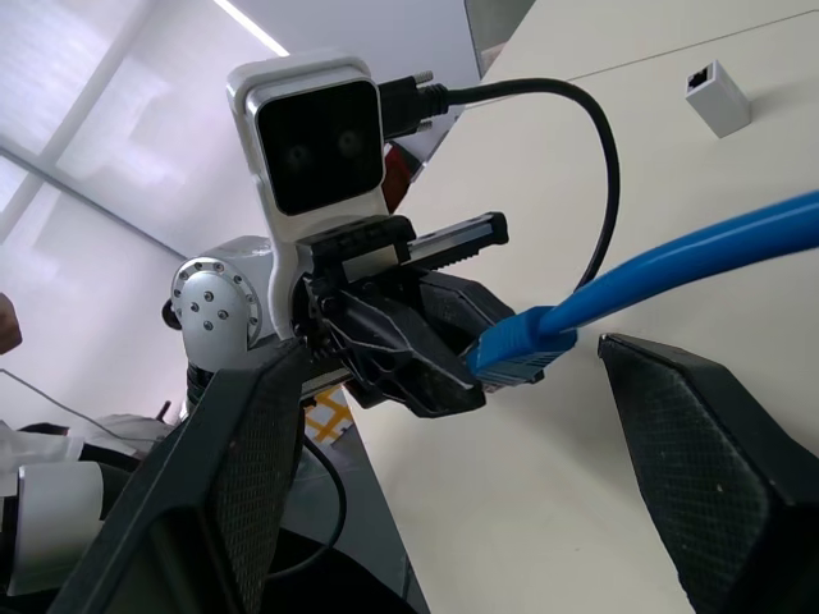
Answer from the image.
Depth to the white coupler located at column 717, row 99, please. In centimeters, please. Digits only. 25.6
